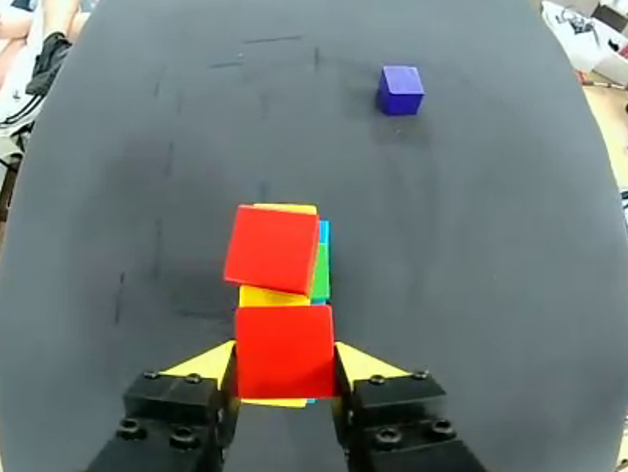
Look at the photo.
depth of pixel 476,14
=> It's 31.1cm away.
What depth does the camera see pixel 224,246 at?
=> 24.3cm or so.
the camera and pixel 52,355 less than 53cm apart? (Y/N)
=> Y
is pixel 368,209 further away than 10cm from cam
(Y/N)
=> Y
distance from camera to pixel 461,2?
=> Around 31.7cm.
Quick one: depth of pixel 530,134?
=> Pixel 530,134 sits about 26.6cm away.
